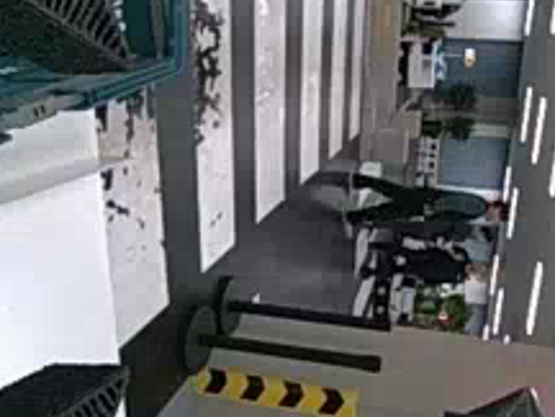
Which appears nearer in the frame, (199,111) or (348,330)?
(199,111)

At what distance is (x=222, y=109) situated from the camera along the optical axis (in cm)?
272.9

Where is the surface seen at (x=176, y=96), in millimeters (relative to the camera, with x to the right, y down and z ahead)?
(-398, -446, 2288)

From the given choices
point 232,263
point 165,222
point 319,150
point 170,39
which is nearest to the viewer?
point 170,39

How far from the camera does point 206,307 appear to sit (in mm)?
2679

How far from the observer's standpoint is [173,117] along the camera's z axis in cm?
229.0

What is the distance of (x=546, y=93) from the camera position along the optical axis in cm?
942.5

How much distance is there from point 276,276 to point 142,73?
348.7 cm

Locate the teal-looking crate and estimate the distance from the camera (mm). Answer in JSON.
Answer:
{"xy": [152, 73], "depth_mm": 393}

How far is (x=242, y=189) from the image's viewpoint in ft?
10.085

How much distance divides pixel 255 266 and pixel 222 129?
100.0 cm

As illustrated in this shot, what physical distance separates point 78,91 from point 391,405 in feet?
7.939

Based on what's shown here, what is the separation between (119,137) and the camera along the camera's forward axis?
1.949 m

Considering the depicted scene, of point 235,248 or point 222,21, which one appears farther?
point 235,248

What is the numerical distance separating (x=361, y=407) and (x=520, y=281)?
8.033 meters

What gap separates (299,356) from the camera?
247.4 cm

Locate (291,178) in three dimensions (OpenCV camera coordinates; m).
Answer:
(0.110, -0.206, 3.943)

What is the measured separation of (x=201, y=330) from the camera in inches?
103.82
